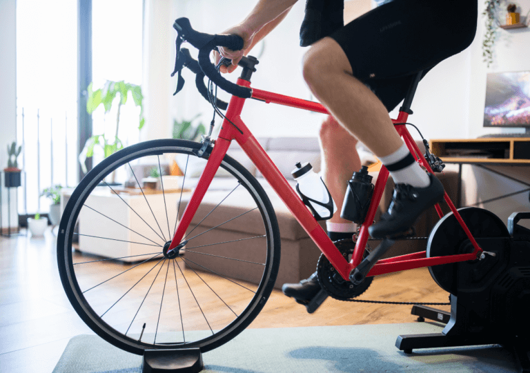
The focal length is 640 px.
- Which would be longer on a tape measure, the black cycling shoe at (406, 208) or the white water bottle at (313, 192)?
- The black cycling shoe.
- Let me know whether the white water bottle at (313, 192) exceeds 0.17 m in width.
- No.
- How much jaw opening does the down tube require?
- 0.05 m.
- More than 0.062 m wide: is that true of the black cycling shoe at (406, 208)?
- Yes.
- Say which is more distant from the camera: the grey exercise mat or the black cycling shoe at (406, 208).
- The grey exercise mat.
